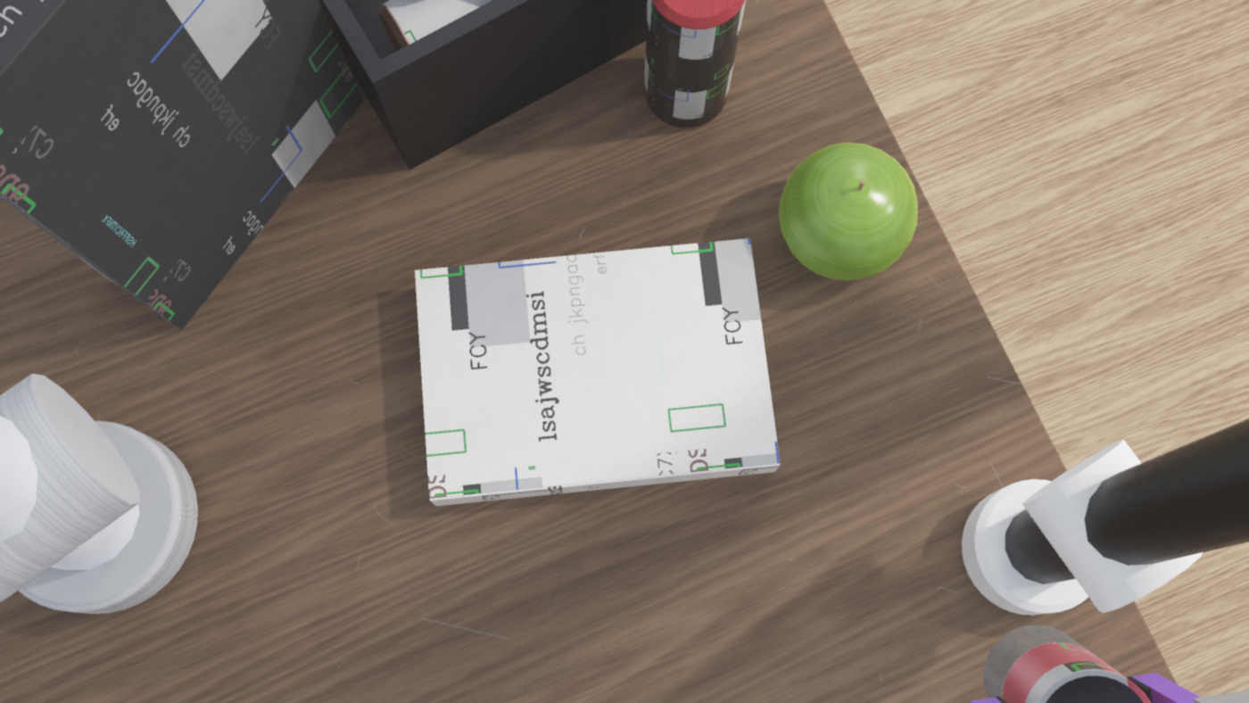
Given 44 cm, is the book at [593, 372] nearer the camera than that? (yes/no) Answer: no
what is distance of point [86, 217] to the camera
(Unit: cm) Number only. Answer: 59.7
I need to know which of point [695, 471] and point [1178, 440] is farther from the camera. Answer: point [1178, 440]
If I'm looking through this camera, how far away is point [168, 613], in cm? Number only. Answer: 71.2
